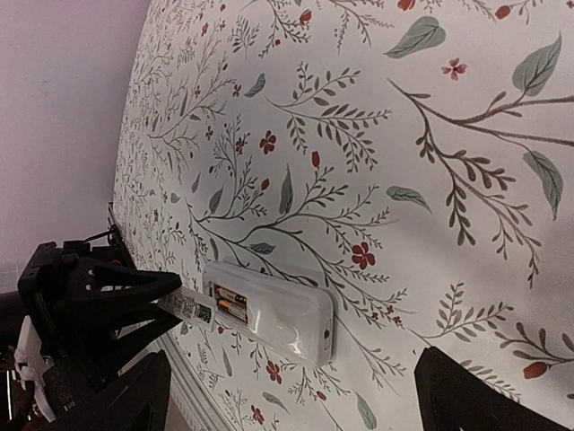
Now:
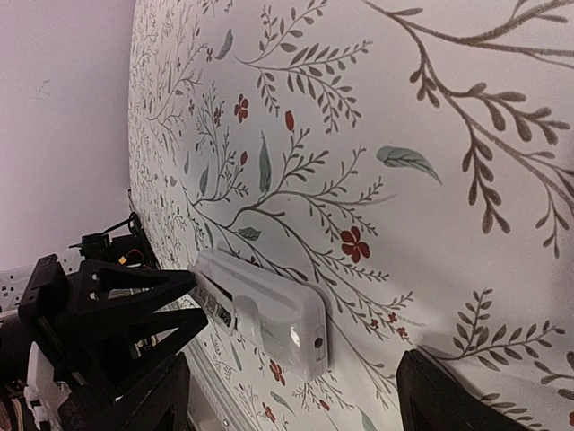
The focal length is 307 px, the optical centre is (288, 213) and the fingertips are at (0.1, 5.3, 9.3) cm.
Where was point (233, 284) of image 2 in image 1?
[247, 288]
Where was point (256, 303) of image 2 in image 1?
[272, 302]
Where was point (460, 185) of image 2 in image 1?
[444, 214]
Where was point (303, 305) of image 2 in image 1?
[318, 301]
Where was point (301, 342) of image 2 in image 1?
[314, 332]
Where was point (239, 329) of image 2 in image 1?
[248, 328]
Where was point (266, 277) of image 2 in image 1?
[281, 282]
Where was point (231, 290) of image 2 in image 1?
[245, 293]
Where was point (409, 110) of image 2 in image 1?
[413, 163]
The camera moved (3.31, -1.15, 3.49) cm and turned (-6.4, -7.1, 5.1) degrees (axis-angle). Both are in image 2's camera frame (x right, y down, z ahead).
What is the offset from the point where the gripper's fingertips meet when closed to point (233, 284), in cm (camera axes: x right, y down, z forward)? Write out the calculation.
Same point in image 1: (247, 288)
Lens distortion: small
Without the rotation = (247, 288) rotated by (6.4, 7.1, -5.1) degrees = (291, 254)
Disparity in x = 291 − 233 = 58 px
Pixels from centre = 291 − 288 = 3 px
Depth = (focal length × move right − pixels from centre × move ahead) ÷ disparity = (307 × 3.31 − 3 × 3.49) ÷ 58 = (1016.17 − 10.47) ÷ 58 = 1005.7 ÷ 58 = 17.3 cm
Right of the camera = (x − centre x) × depth ÷ focal length = (233 − 288) × 17.3 ÷ 307 = -3.1 cm
Down from the camera = (y − centre y) × depth ÷ focal length = (284 − 213) × 17.3 ÷ 307 = 4.0 cm
Offset = (right, down, depth) − fingertips = (-3.1, 4.0, 17.3) − (0.1, 5.3, 9.3) = (-3.2, -1.3, 8.0) cm
Between the fingers? no
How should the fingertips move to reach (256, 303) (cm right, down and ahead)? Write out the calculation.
Same point in image 1: (272, 302)
Lens distortion: small
Without the rotation = (272, 302) rotated by (6.4, 7.1, -5.1) degrees = (316, 265)
Disparity in x = 316 − 256 = 60 px
Pixels from centre = 316 − 288 = 28 px
Depth = (focal length × move right − pixels from centre × move ahead) ÷ disparity = (307 × 3.31 − 28 × 3.49) ÷ 60 = (1016.17 − 97.72) ÷ 60 = 918.45 ÷ 60 = 15.3 cm
Right of the camera = (x − centre x) × depth ÷ focal length = (256 − 288) × 15.3 ÷ 307 = -1.6 cm
Down from the camera = (y − centre y) × depth ÷ focal length = (303 − 213) × 15.3 ÷ 307 = 4.5 cm
Offset = (right, down, depth) − fingertips = (-1.6, 4.5, 15.3) − (0.1, 5.3, 9.3) = (-1.7, -0.8, 6.0) cm
Between the fingers? no
